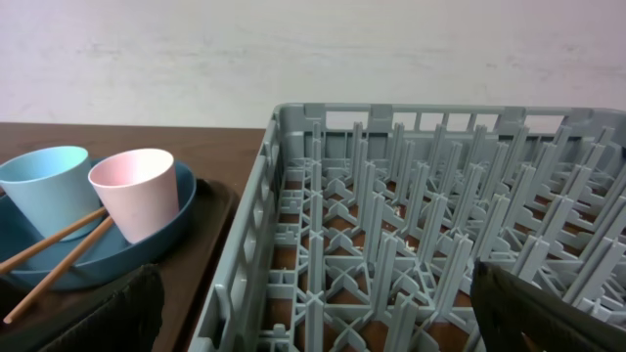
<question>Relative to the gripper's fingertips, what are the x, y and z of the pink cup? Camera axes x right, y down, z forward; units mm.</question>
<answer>(-160, -24, 186)</answer>
